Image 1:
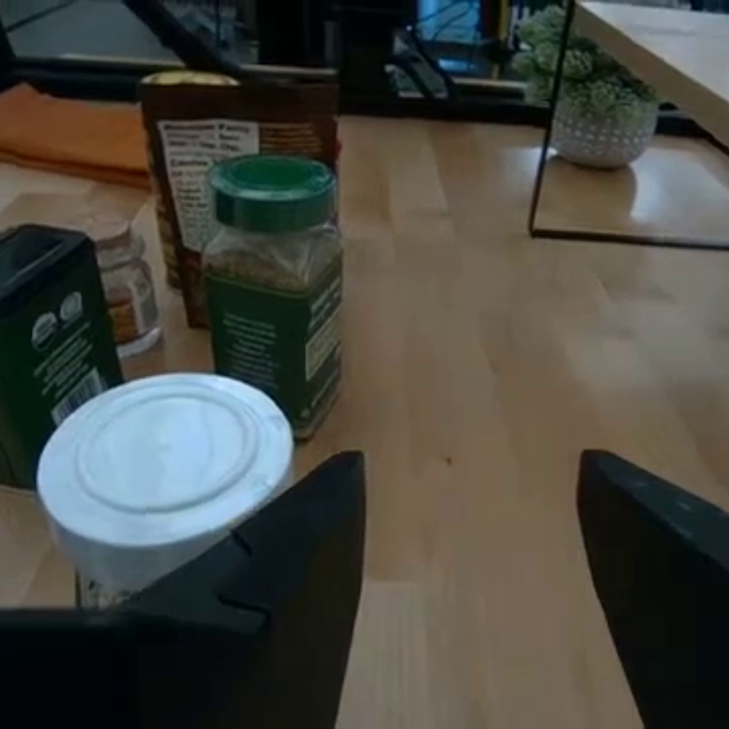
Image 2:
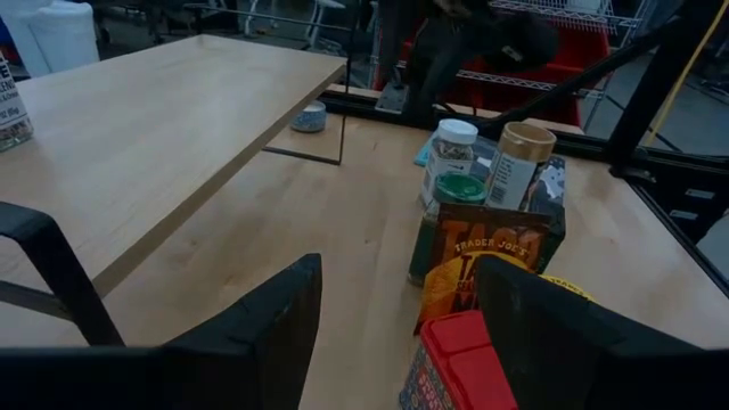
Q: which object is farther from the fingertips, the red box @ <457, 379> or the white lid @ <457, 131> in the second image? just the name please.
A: The white lid
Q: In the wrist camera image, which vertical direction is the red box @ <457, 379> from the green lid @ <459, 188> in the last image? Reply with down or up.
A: Down
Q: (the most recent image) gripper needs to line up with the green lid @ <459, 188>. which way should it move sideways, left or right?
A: Right
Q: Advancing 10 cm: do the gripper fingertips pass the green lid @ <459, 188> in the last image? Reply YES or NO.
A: NO
